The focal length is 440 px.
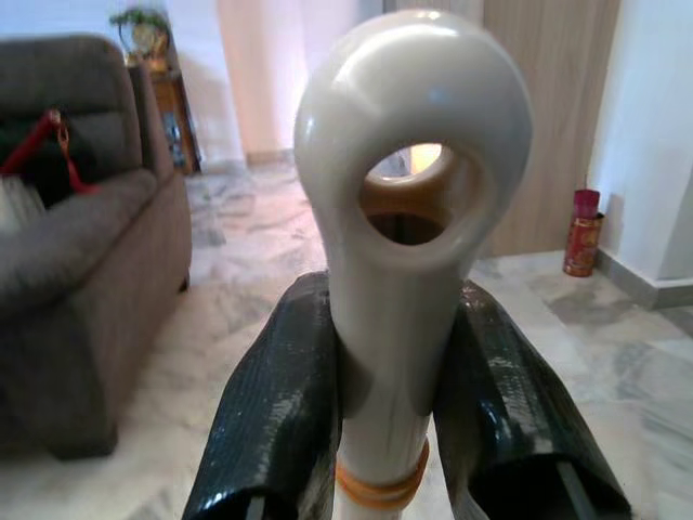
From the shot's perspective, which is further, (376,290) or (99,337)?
(99,337)

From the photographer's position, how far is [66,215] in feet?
3.187

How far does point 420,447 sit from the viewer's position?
10.0 cm

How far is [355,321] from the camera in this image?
0.067m

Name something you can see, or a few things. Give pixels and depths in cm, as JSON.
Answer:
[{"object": "broom handle", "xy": [406, 206], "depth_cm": 6.8}]

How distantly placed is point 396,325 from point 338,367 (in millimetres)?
13

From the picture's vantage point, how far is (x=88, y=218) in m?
0.973

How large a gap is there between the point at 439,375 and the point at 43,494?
3.921 feet

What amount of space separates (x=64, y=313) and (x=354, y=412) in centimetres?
94.9

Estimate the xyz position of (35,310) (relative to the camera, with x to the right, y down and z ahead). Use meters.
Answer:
(-0.594, 0.098, 0.833)

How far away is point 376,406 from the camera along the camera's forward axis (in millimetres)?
80

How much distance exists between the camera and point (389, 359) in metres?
0.070

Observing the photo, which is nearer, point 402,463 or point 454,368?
point 454,368

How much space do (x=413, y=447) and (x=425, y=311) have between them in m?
0.044

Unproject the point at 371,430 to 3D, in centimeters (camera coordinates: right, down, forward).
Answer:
(0.4, 3.4, 8.6)

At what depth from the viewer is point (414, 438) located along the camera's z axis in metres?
0.092

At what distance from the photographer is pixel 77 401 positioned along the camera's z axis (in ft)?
3.009

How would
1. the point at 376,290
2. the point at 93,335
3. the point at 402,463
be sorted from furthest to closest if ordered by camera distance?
1. the point at 93,335
2. the point at 402,463
3. the point at 376,290
